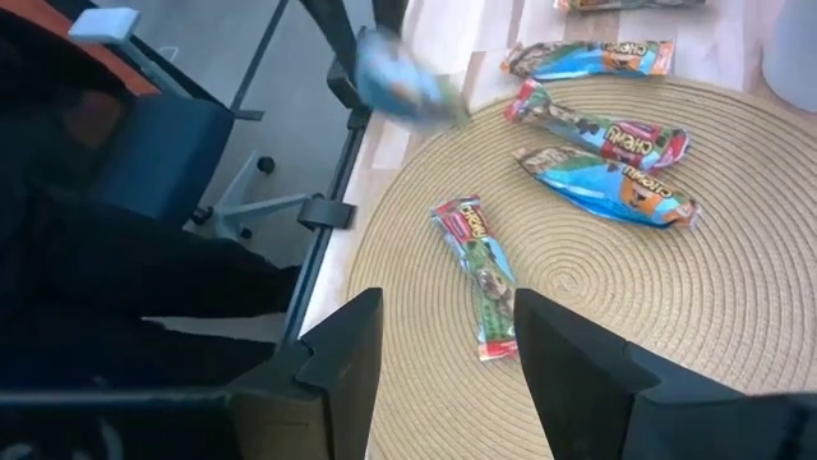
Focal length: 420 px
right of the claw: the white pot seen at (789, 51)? yes
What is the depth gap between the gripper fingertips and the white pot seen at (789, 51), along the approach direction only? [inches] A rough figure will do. 8 in
